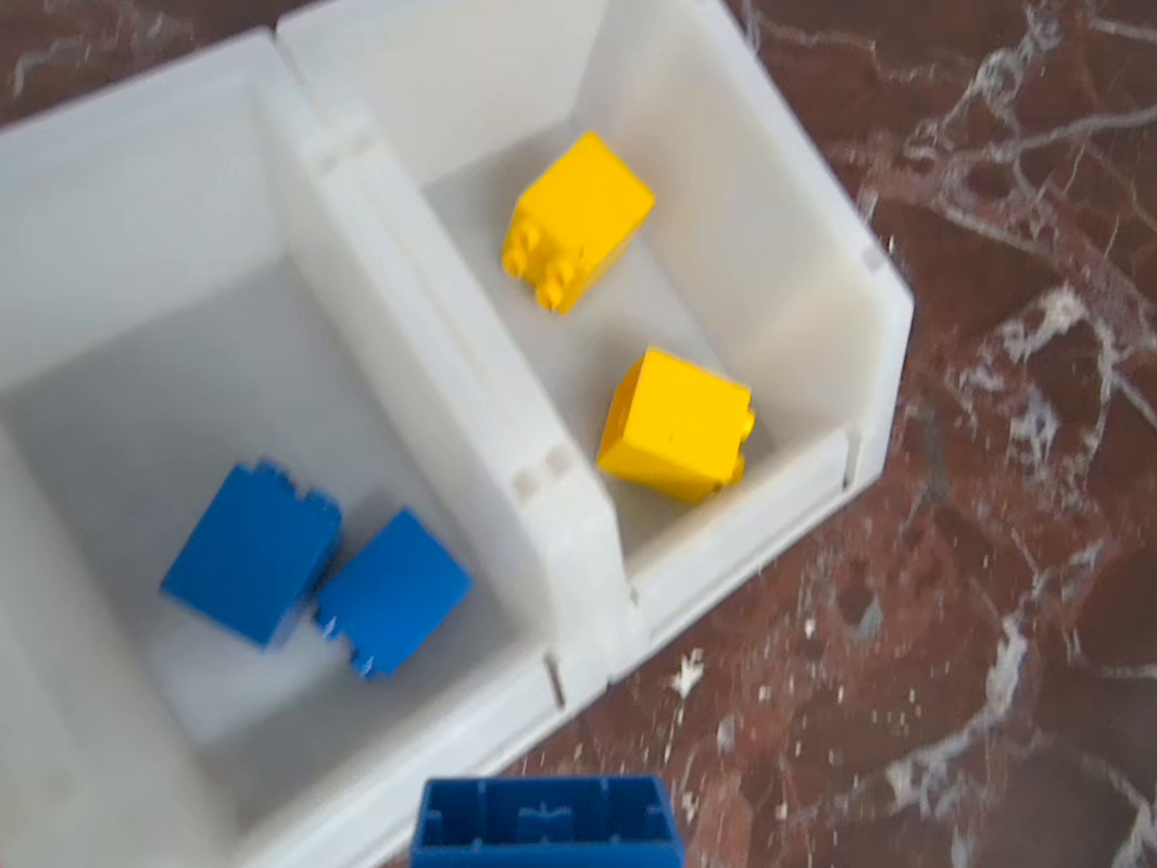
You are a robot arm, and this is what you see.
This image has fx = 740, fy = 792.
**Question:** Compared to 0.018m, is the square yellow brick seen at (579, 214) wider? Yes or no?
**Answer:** yes

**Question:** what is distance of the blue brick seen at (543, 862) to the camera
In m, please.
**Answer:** 0.082

